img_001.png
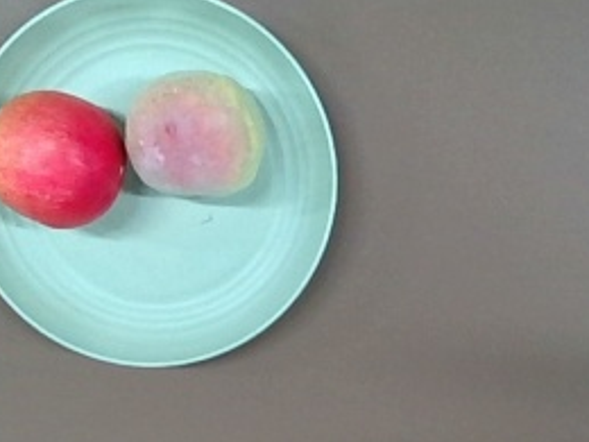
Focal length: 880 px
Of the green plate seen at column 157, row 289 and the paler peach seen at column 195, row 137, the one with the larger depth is the green plate.
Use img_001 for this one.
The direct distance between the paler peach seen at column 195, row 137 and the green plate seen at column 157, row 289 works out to 4.6 in.
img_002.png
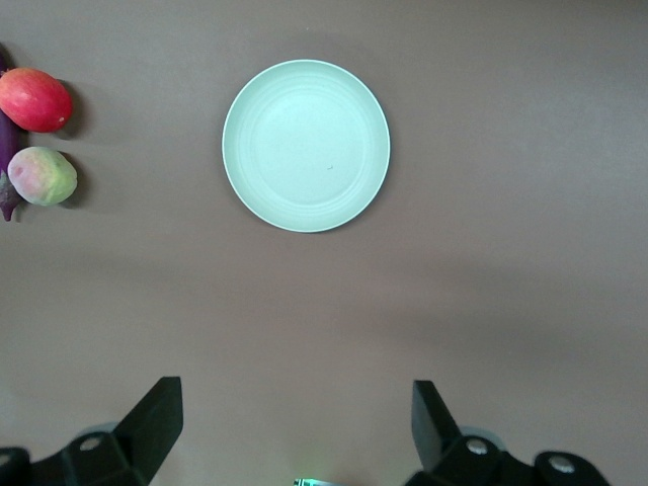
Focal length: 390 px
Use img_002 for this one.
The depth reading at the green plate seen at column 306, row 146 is 21.4 in.
